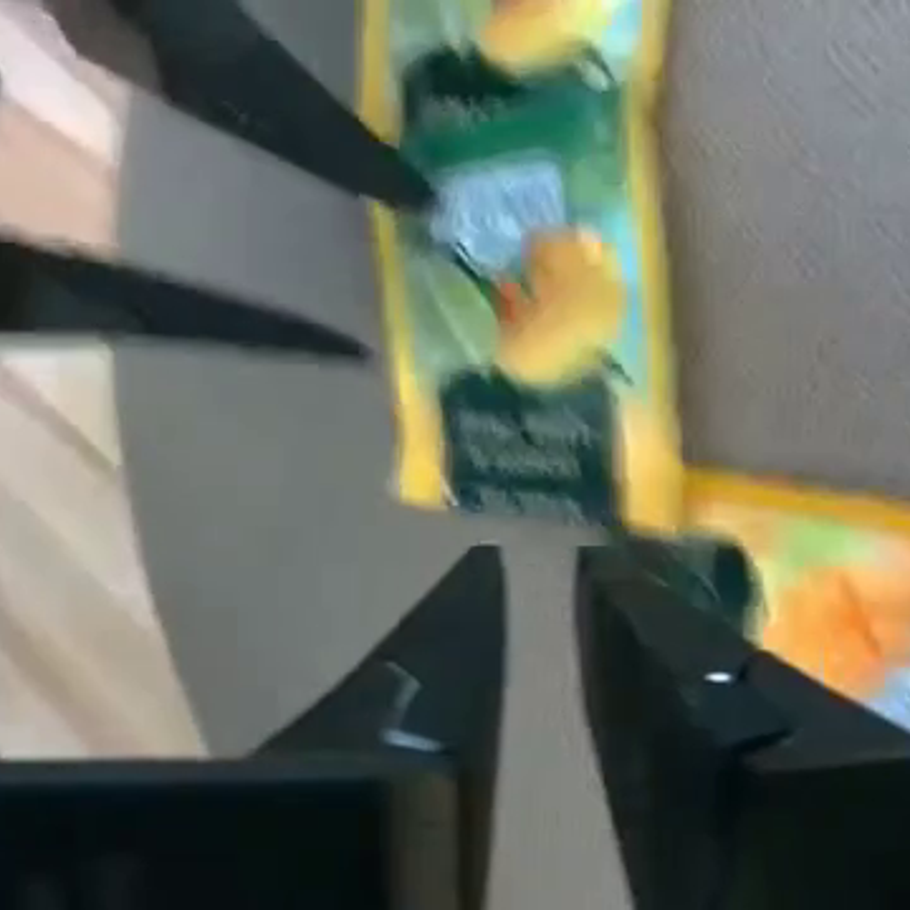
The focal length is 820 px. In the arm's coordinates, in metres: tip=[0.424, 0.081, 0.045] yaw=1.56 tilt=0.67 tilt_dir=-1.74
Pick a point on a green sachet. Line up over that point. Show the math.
Green sachet: at (527, 254)
Spot straight below the gripper: (690, 509)
Error right in the picture ≈ -0.033 m
Error up in the picture ≈ 0.043 m
Picture right, in the arm's axes = (cos(yaw), sin(yaw)) = (cos(1.56), sin(1.56)) = (0.011, 1.000)
Picture up, in the arm's axes = (-sin(yaw), cos(yaw)) = (-1.000, 0.011)
Move = error right · picture right + error up · picture up = -0.033 · (0.011, 1.000) + 0.043 · (-1.000, 0.011) = (-0.043, -0.033) m
Goal = tip + move = (0.424, 0.081) + (-0.043, -0.033) = (0.381, 0.048) m
Length of the move = √((-0.043)² + (-0.033)²) = 0.054 m
Lined up already (within 0.02 m)? 0.054 ≥ 0.02, so no
